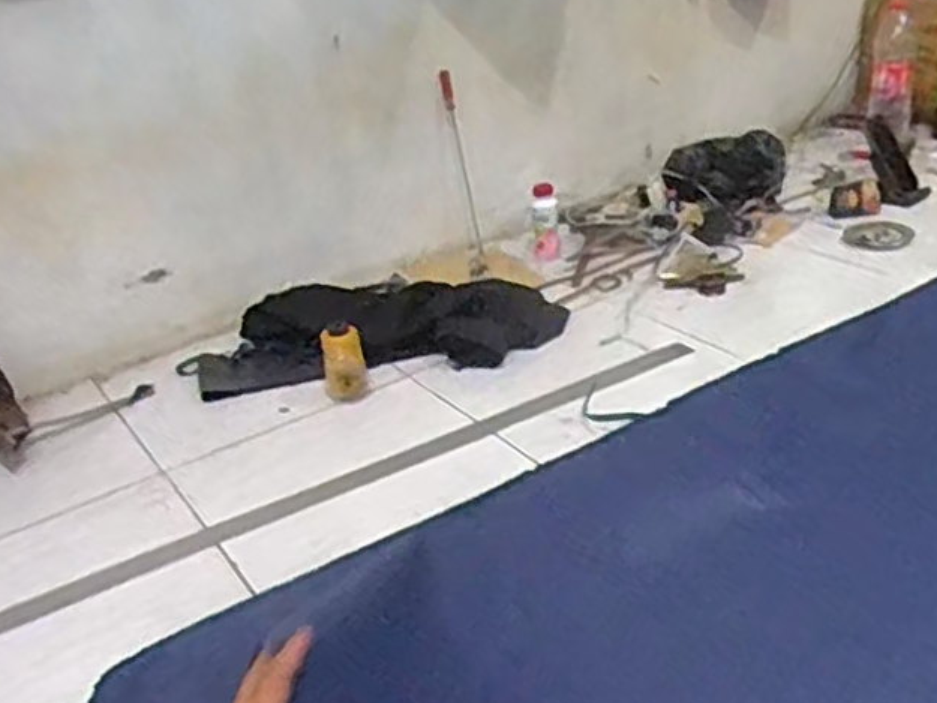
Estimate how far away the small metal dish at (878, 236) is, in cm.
172.8
